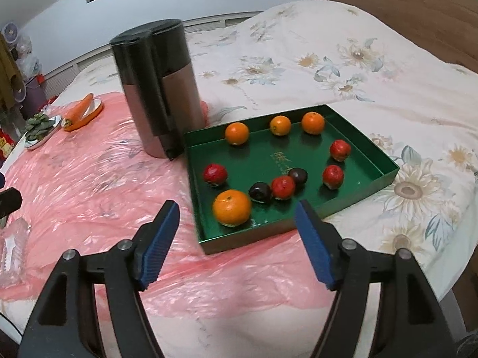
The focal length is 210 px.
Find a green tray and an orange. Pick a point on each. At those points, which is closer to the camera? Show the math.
Green tray: pixel (266, 157), depth ≈ 34.1 cm
Orange: pixel (232, 205), depth ≈ 22.8 cm
Comparison: 22.8 < 34.1
Closer: orange
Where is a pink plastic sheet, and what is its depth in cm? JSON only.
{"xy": [88, 187], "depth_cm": 30.6}
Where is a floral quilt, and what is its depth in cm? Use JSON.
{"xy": [262, 61], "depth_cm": 69.3}
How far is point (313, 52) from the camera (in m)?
0.640
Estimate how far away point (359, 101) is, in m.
0.439
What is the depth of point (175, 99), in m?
0.325
